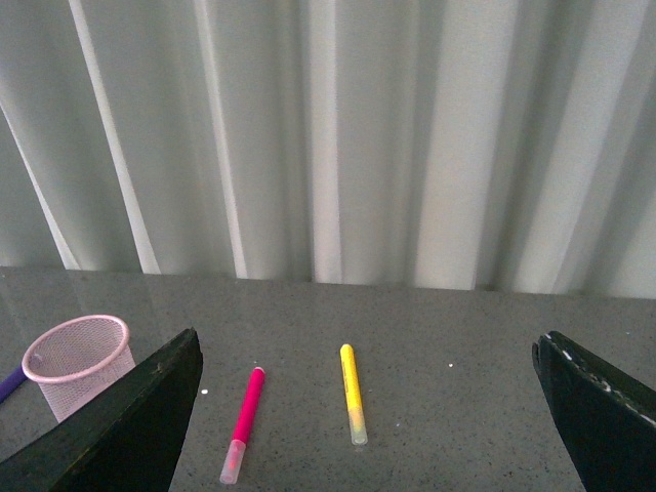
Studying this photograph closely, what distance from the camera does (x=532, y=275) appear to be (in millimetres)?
622

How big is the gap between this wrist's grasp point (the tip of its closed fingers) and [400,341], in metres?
0.45

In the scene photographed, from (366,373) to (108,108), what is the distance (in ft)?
1.56

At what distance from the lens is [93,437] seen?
6.4cm

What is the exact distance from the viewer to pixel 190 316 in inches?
23.02

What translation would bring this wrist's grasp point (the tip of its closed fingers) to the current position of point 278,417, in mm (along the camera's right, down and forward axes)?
(-61, 153, 328)

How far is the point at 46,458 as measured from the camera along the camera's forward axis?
0.198 feet

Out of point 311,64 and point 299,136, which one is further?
point 299,136

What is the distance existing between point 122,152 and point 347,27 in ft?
1.13

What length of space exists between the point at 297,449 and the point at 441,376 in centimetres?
18.7

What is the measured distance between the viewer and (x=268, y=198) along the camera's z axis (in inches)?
24.48

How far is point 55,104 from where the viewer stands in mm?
575

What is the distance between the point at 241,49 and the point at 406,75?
0.21 metres

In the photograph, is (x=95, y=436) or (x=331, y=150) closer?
(x=95, y=436)

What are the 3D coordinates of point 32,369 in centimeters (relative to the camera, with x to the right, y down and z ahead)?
(-25.3, 10.1, 34.5)

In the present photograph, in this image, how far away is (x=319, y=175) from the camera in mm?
576

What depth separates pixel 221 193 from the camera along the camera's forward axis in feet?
2.08

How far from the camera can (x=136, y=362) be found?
50.4cm

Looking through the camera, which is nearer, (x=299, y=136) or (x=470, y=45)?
(x=470, y=45)

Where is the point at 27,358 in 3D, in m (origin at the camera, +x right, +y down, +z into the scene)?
(-0.261, 0.093, 0.350)

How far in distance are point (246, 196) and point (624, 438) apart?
0.57 metres

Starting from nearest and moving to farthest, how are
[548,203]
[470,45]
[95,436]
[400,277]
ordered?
[95,436]
[470,45]
[548,203]
[400,277]

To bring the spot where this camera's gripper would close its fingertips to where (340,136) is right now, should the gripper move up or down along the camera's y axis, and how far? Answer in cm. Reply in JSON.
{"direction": "up", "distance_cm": 17.3}

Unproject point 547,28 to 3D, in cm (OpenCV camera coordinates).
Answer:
(26.0, -26.5, 47.9)

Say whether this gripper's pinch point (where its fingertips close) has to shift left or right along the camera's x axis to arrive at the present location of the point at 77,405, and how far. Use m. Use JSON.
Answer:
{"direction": "left", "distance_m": 0.228}

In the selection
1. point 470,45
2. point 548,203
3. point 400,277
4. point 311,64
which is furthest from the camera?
point 400,277

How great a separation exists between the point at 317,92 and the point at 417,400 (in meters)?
0.39
